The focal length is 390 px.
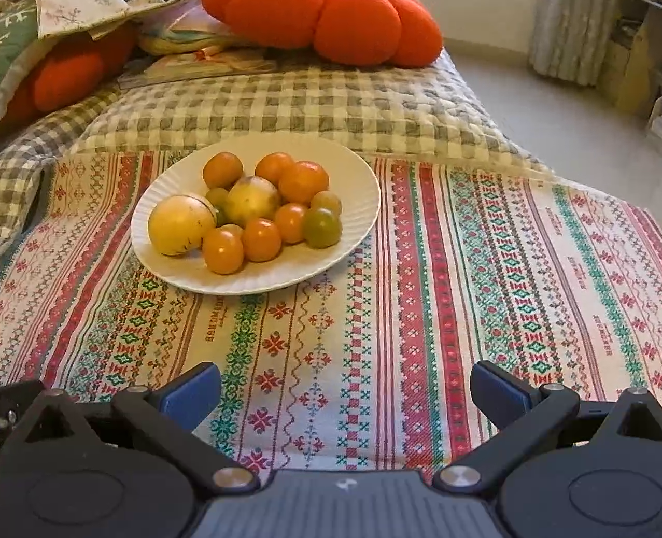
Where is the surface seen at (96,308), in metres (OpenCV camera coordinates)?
(-0.207, 0.033, 0.294)

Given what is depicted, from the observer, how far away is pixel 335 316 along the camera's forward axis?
0.282 m

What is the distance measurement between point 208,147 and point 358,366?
0.895 ft

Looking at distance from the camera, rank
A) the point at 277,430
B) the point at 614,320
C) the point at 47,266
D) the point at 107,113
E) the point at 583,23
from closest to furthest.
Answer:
the point at 277,430 → the point at 614,320 → the point at 47,266 → the point at 107,113 → the point at 583,23

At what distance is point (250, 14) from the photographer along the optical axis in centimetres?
40.6

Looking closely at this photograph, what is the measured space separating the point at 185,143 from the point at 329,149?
168mm

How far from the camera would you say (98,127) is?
1.315 feet

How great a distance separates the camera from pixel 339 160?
14.08 inches

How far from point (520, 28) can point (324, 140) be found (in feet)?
7.197

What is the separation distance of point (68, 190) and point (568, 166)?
4.743 ft

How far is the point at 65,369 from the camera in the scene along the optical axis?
0.827 ft

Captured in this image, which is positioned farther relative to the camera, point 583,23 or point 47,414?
point 583,23

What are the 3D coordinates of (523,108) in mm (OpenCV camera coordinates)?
(868, -737, 1485)

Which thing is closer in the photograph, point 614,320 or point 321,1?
point 614,320

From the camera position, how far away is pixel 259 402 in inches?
9.42

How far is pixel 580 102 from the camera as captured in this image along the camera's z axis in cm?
160.4

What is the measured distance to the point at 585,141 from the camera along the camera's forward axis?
4.289ft

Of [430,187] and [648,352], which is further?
[430,187]

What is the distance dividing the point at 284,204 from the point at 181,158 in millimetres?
164

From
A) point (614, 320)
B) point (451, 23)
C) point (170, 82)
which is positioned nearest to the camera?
point (614, 320)

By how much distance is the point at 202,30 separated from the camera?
525 mm

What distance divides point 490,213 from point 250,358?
0.271 metres

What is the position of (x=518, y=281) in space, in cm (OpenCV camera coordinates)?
(16.3, 1.1, 31.0)
